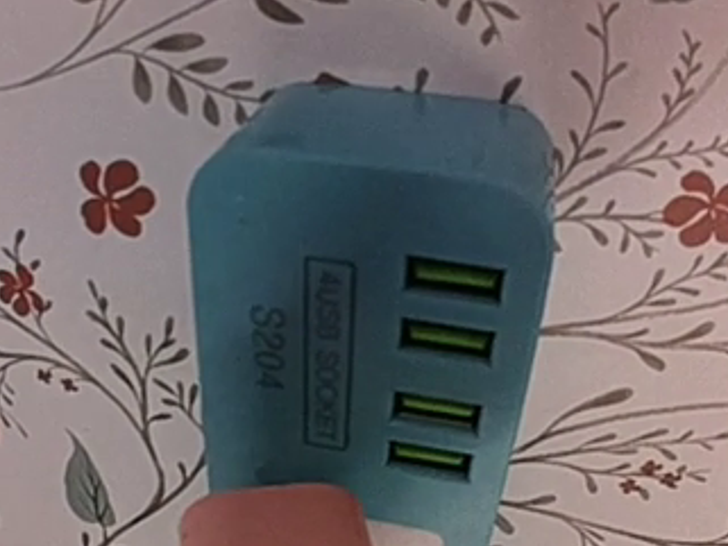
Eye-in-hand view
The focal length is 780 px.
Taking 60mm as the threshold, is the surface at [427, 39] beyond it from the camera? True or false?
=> True.
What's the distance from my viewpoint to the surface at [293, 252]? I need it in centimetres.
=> 9.8cm.
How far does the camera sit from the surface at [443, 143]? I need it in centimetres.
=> 10.1cm.
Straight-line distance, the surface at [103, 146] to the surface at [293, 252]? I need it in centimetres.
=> 5.7cm.
